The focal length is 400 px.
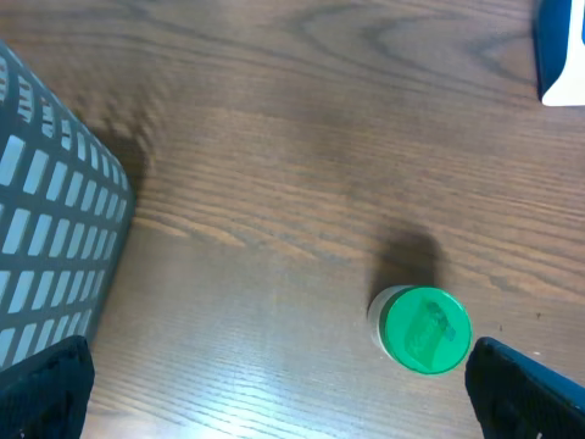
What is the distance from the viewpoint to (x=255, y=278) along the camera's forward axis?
396 millimetres

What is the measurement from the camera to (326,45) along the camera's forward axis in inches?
17.08

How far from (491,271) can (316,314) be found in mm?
176

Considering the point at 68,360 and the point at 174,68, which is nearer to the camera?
the point at 68,360

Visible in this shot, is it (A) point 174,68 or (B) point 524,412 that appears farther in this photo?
(A) point 174,68

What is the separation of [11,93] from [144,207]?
0.750 ft

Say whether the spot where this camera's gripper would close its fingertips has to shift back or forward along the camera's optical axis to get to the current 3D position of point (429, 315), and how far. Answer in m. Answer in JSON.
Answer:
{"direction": "forward", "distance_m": 0.212}

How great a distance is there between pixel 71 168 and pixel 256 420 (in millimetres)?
279

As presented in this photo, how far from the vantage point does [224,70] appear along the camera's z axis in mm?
433

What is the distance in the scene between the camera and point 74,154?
0.851ft

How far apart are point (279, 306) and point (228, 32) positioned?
12.02 inches

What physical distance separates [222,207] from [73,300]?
0.16 meters

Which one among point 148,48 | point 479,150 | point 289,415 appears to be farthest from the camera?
point 148,48

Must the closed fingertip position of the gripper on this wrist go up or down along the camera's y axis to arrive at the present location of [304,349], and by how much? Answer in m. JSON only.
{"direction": "down", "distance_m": 0.092}

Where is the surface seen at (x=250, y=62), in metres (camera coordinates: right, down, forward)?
(-0.047, -0.172, 0.433)

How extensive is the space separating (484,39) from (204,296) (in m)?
0.40

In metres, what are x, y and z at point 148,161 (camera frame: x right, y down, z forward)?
(-0.155, -0.062, 0.418)

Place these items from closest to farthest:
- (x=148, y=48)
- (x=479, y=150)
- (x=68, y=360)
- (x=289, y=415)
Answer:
(x=68, y=360) < (x=289, y=415) < (x=479, y=150) < (x=148, y=48)

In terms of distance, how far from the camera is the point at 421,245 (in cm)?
39.8

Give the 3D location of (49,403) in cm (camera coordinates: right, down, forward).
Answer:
(-5.1, 3.9, 8.0)

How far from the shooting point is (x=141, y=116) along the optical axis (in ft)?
1.40

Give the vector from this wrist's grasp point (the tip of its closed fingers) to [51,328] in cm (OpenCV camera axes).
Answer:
(-17.3, 4.7, 18.9)

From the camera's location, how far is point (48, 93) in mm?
231

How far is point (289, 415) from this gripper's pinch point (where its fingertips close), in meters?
0.32

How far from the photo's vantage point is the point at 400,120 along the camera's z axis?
41.8 centimetres

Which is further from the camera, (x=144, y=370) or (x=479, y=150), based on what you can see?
(x=479, y=150)

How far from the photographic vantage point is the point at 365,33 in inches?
17.12
